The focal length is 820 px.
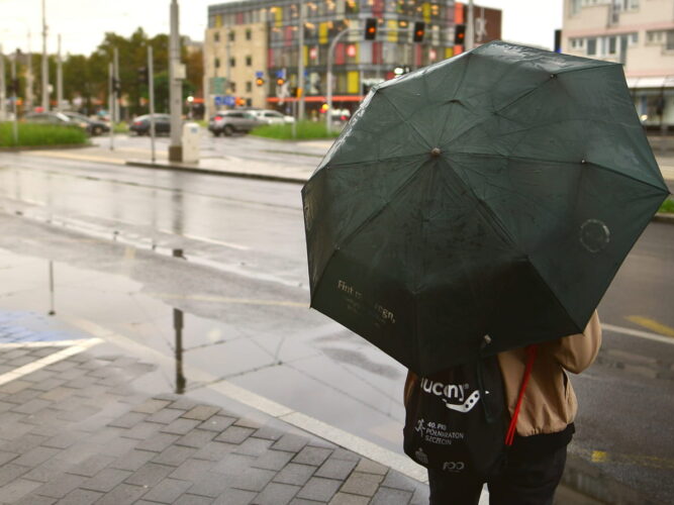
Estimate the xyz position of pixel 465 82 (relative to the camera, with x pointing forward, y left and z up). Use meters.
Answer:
(2.37, -0.37, 0.49)

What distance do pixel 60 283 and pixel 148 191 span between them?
408 inches

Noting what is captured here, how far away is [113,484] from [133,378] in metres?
1.68

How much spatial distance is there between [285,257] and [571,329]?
8519 mm

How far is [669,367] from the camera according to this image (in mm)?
6101

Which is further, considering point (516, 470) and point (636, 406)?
point (636, 406)

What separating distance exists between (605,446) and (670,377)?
4.94 ft

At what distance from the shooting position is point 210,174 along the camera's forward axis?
2431 cm

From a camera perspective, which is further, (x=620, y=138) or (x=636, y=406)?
(x=636, y=406)

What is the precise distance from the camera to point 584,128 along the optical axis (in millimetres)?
2289

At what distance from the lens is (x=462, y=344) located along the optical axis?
2212 mm

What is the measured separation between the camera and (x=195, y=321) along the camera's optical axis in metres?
7.27

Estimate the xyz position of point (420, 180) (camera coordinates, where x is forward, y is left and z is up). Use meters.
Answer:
(2.23, -0.23, 0.20)

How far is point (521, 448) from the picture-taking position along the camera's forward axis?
95.2 inches

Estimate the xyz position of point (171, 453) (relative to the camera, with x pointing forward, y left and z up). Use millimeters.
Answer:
(4378, 887, -1080)

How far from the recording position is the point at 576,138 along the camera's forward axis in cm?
227

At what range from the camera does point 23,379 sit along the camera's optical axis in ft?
18.4

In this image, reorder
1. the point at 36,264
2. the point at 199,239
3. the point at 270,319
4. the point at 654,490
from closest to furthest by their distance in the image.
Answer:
1. the point at 654,490
2. the point at 270,319
3. the point at 36,264
4. the point at 199,239

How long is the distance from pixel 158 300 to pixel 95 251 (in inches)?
125

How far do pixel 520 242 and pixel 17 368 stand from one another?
472 cm

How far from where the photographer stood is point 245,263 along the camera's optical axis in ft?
33.5

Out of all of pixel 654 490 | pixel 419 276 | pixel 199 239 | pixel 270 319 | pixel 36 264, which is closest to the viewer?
pixel 419 276

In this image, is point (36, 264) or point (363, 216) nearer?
point (363, 216)
